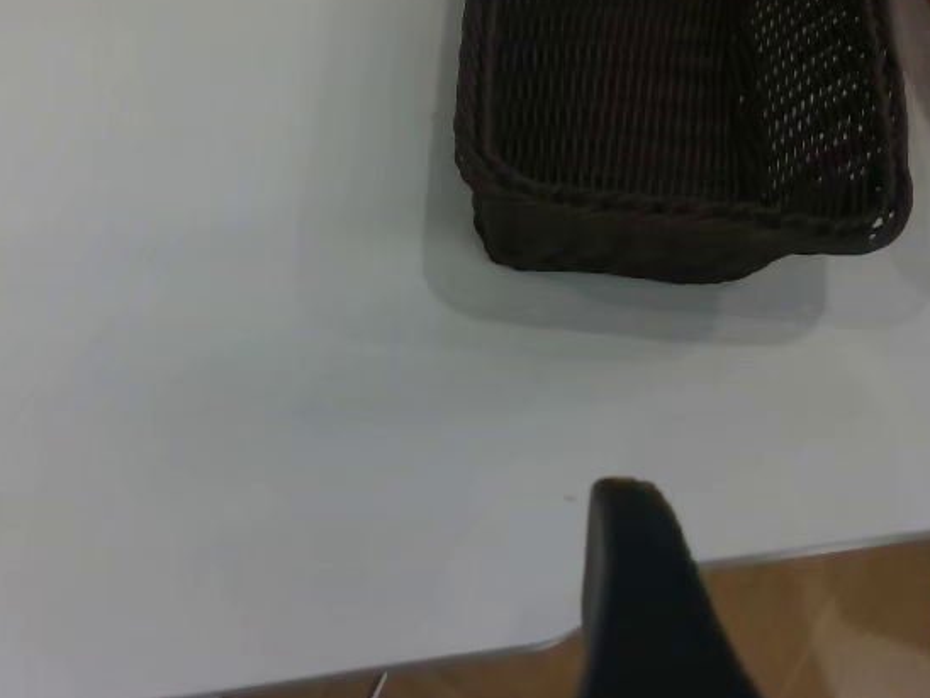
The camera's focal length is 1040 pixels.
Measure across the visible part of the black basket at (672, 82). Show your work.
Actual span ~ 19.9 cm
Edge pixels: (457, 90), (903, 90)
Apparent span = 903 - 457 = 446 px
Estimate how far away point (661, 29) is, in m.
0.589
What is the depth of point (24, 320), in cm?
51.2
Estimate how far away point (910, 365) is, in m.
0.518
